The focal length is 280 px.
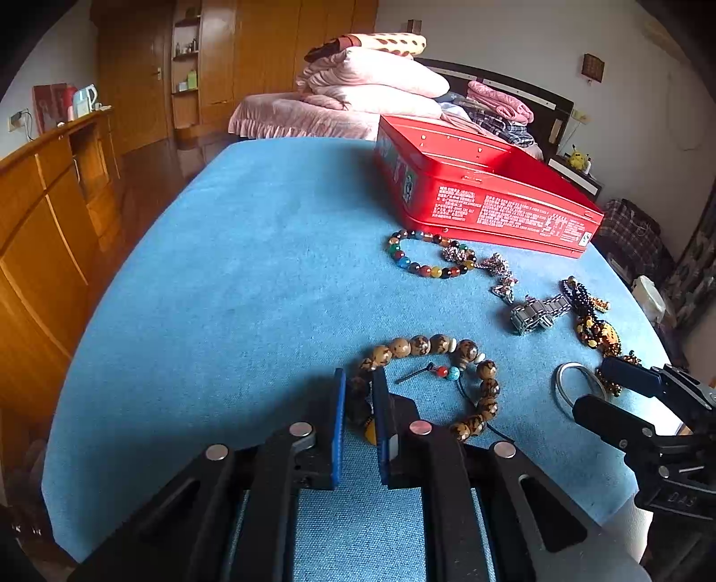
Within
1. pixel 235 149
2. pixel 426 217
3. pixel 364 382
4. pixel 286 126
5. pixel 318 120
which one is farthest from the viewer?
pixel 286 126

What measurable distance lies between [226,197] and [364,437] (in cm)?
25.7

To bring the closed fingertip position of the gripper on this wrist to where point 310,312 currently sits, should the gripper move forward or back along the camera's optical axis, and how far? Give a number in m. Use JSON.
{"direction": "forward", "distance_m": 0.027}

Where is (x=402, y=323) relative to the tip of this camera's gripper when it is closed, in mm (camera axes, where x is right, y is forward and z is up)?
(26, 29, 24)

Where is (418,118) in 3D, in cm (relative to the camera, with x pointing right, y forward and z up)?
(30.1, 111.7, 92.6)

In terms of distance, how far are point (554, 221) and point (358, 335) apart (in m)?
0.23

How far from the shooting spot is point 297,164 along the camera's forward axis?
32.0 centimetres

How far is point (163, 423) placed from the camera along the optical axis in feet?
0.32

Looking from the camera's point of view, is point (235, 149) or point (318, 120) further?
point (318, 120)

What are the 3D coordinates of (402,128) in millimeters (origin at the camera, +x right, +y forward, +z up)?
(67, 345, 262)

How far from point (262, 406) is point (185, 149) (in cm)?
312.6

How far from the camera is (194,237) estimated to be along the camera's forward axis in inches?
7.73

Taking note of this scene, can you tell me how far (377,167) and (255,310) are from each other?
0.27 metres

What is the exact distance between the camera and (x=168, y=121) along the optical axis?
220.1cm

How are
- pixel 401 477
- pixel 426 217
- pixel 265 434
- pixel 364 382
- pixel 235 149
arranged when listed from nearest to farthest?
pixel 401 477 < pixel 265 434 < pixel 364 382 < pixel 426 217 < pixel 235 149

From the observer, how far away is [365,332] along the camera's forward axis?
0.15m

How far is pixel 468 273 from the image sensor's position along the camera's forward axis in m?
0.20

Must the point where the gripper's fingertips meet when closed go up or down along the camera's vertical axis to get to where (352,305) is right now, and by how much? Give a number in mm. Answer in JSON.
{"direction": "up", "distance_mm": 34}

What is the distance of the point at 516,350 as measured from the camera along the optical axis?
0.15 m

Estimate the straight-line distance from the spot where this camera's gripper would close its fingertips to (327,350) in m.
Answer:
0.02

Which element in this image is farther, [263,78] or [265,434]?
[263,78]

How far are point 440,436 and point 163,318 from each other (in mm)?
162

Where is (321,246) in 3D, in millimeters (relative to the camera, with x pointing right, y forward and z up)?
(-28, 202, 44)

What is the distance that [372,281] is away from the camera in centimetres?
18.2

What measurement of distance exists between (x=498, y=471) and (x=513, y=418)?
8.5cm

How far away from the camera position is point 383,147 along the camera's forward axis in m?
0.30

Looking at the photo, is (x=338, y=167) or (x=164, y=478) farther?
(x=338, y=167)
